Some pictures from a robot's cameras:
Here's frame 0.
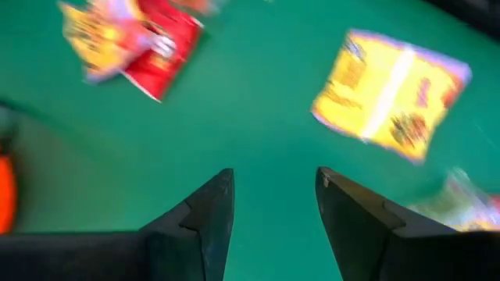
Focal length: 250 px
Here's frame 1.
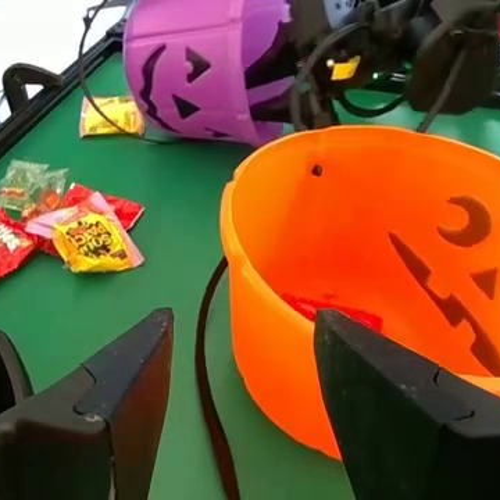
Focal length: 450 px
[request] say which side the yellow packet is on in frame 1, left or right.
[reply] left
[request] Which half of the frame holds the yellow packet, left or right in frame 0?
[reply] right
